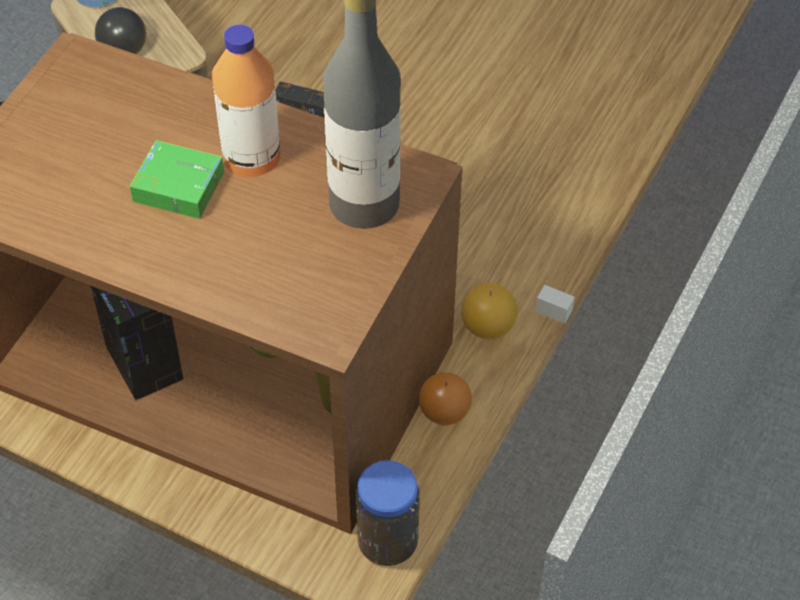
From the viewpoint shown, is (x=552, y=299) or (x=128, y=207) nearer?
(x=128, y=207)

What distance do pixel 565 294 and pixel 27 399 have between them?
0.684 metres

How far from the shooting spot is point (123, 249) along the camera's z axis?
1.608 metres

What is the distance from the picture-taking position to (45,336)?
1.927 meters

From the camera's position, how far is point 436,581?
253.1 cm

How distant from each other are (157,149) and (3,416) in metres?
0.436

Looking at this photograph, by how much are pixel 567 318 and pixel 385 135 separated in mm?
533

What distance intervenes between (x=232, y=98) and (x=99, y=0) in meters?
0.554

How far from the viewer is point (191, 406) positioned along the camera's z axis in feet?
6.119

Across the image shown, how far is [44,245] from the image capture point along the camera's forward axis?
1611mm

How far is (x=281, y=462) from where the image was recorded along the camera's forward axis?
5.966 feet

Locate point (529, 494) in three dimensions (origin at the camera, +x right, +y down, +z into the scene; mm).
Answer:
(222, 334, 2631)

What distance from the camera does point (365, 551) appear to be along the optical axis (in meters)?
1.744

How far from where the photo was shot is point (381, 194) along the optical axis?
1.590 m

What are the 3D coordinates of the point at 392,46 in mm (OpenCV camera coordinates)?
(-11, -375, 2269)

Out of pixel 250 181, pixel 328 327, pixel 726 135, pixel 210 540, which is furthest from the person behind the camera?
pixel 726 135

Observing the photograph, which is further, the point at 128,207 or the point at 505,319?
the point at 505,319
